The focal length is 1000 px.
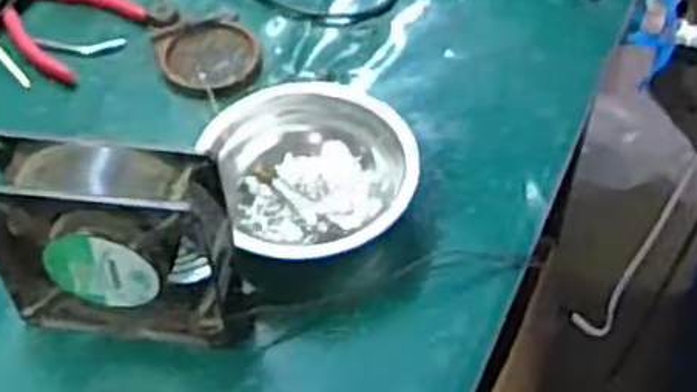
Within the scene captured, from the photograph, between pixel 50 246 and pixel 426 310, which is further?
pixel 426 310

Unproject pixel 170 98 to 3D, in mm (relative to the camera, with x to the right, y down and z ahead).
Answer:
(-119, -65, 661)

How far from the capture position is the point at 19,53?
0.697m

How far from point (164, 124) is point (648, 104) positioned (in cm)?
75.5

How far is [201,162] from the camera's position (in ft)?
1.599

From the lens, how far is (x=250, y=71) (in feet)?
2.241

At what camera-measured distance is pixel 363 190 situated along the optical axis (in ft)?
1.989

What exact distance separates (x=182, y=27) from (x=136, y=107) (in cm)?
7.8

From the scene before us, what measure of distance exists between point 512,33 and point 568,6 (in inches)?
1.85

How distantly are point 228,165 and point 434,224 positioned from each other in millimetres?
127

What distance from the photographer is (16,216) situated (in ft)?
1.593

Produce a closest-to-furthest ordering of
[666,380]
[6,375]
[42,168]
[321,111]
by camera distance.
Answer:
[42,168]
[6,375]
[321,111]
[666,380]

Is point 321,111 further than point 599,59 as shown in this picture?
No

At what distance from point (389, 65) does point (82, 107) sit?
208 millimetres

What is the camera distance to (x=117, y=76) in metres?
0.680

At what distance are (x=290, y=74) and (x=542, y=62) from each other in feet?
0.556

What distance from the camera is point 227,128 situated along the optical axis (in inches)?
23.55

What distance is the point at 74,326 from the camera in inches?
22.12

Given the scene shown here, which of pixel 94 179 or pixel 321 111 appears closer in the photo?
pixel 94 179

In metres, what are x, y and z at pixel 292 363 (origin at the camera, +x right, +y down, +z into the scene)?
(-0.031, 0.091, 0.548)

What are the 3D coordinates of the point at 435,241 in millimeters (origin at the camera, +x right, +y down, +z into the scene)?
(50, 26, 585)

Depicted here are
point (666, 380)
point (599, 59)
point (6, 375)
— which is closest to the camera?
point (6, 375)

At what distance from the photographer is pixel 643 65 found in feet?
2.539
